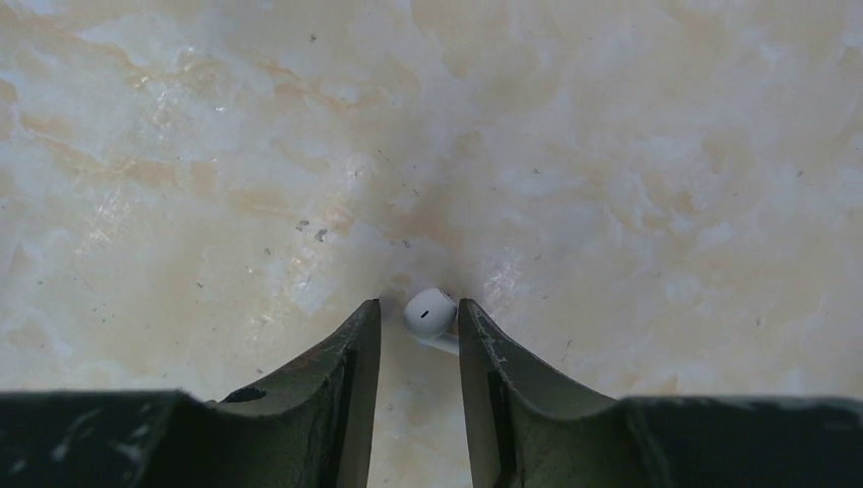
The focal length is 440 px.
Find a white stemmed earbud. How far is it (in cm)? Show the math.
Pixel: (429, 310)
Edges: (429, 289), (432, 346)
Span in pixels = √((432 - 429)² + (346 - 289)²) = 57 px
True span ≈ 2.1 cm
Distance = focal length · true span / span in pixels = 440 · 2.1 / 57 = 16.2 cm
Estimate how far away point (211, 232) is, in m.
0.144
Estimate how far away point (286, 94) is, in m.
0.138
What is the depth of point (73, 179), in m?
0.139
